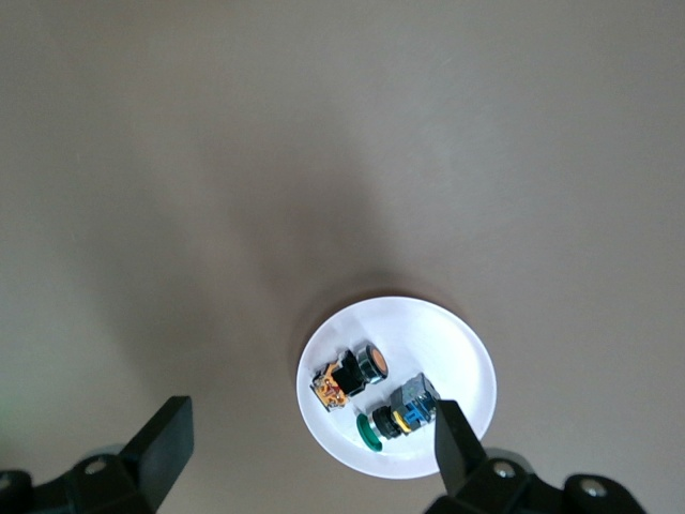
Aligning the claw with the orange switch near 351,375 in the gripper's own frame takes 18 mm to the right and 68 mm down.
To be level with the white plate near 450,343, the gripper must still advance 213 mm.
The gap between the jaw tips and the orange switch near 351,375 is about 212 mm.
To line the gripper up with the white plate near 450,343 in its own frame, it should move 109 mm to the right and 43 mm down.
